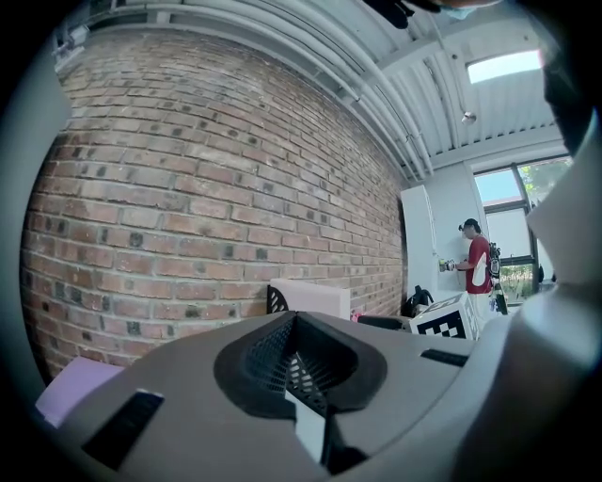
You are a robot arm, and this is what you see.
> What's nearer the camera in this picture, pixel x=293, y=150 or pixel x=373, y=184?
pixel x=293, y=150
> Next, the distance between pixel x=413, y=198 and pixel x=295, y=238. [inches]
59.8
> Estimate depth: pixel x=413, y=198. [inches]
50.0
